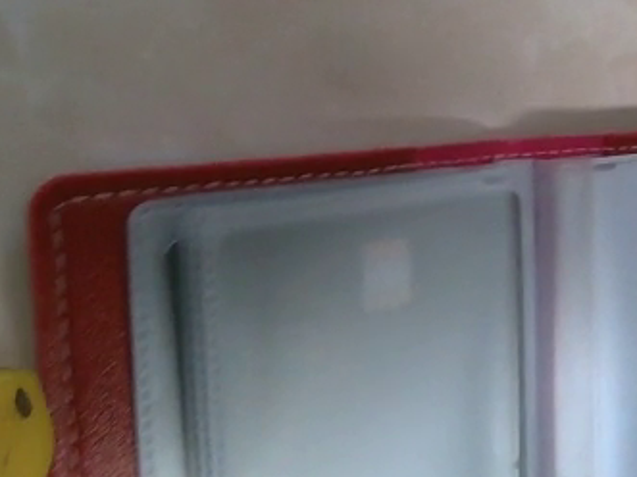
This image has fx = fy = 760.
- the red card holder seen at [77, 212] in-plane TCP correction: Left: 2 inches / up: 1 inch
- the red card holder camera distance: 4 inches
